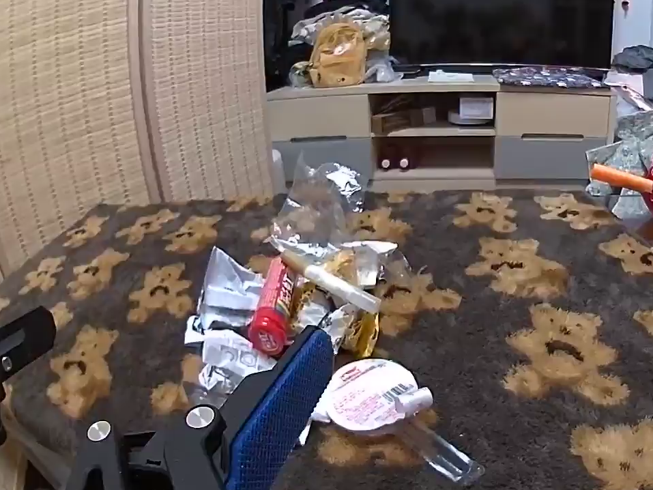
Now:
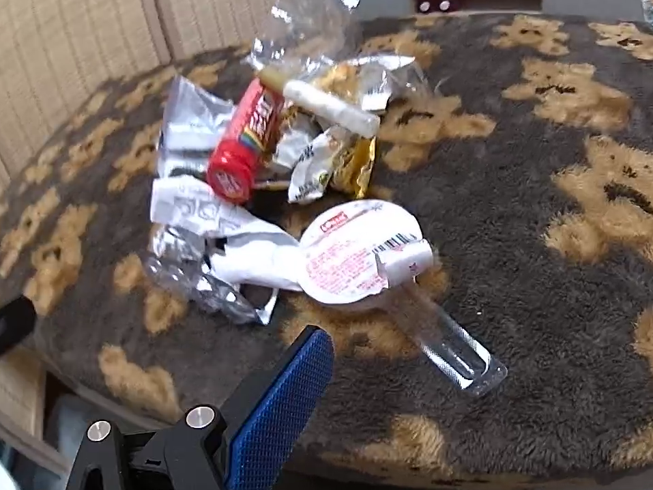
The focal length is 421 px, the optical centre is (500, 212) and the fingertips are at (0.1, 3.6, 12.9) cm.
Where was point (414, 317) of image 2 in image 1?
[417, 439]
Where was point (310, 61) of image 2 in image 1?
[319, 246]
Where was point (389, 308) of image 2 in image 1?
[399, 434]
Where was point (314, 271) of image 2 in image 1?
[341, 408]
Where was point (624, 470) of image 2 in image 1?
out of view
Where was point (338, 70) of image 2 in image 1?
[342, 256]
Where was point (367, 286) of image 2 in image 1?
[382, 418]
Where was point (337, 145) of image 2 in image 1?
[349, 317]
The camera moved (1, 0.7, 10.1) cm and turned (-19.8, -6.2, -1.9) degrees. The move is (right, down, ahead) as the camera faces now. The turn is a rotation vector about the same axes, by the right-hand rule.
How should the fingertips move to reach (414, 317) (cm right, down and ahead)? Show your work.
Same point in image 1: (417, 439)
Lens distortion: too large to triangulate
Depth by eye ~ 19.0 cm
Right of the camera ~ -4.0 cm
Down from the camera ~ 4.9 cm
Offset = (right, down, depth) - fingertips = (-4.0, 4.9, 19.0) - (0.1, 3.6, 12.9) = (-4.1, 1.3, 6.1) cm
Between the fingers? no
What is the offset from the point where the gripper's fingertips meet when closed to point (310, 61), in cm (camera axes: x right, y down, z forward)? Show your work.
Same point in image 1: (319, 246)
Lens distortion: too large to triangulate
Depth by eye ~ 26.2 cm
Right of the camera ~ -13.4 cm
Down from the camera ~ -10.6 cm
Offset = (right, down, depth) - fingertips = (-13.4, -10.6, 26.2) - (0.1, 3.6, 12.9) = (-13.5, -14.2, 13.3) cm
Between the fingers? no
